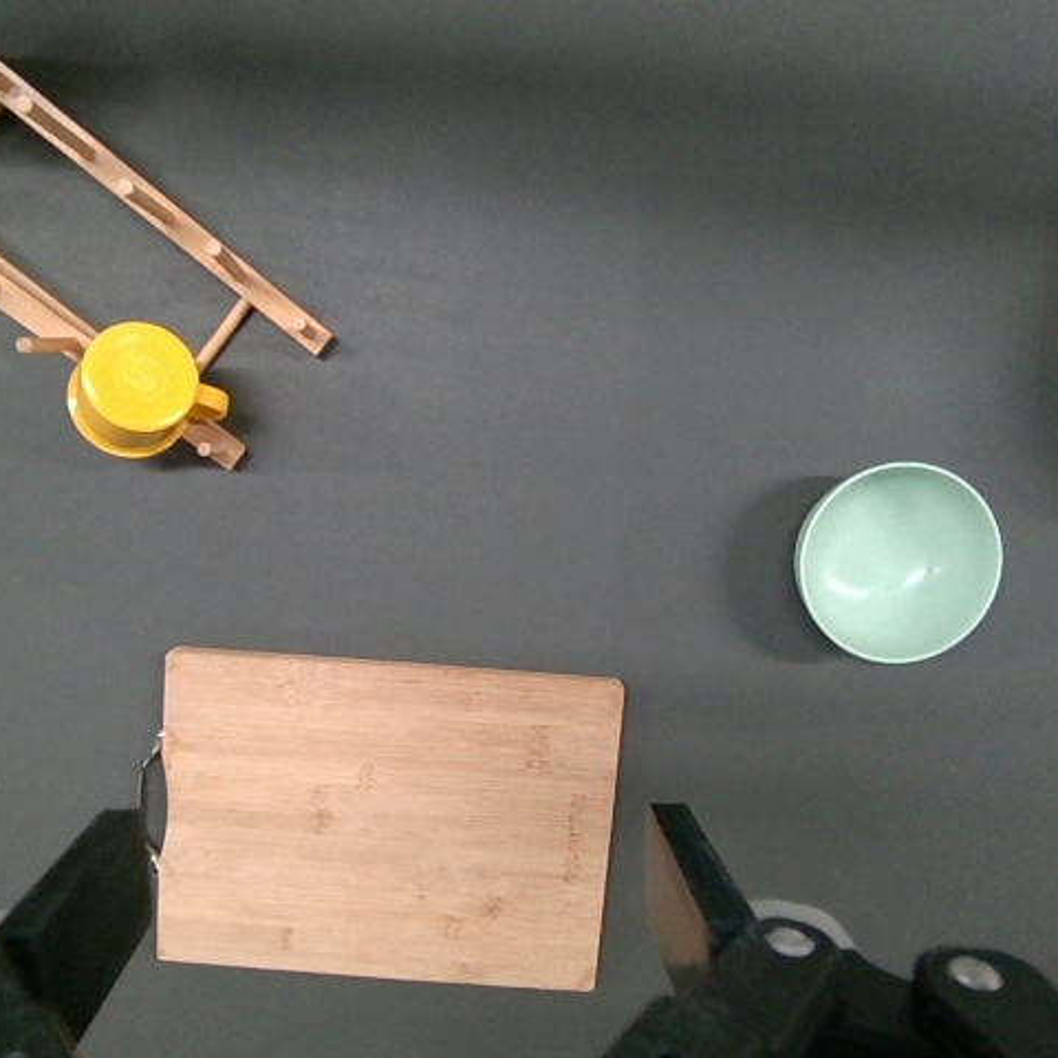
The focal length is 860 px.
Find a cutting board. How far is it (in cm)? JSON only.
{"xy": [382, 816], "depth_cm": 62.4}
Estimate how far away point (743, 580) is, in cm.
61.5
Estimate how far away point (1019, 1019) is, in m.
0.089
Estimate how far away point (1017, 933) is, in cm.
64.1
